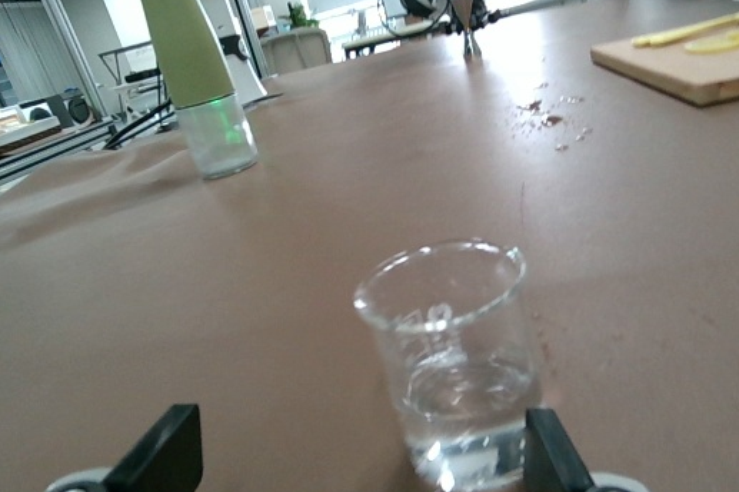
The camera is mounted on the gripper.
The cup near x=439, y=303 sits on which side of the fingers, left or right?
Right, that's it.
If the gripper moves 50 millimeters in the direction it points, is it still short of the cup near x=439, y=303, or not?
Yes.
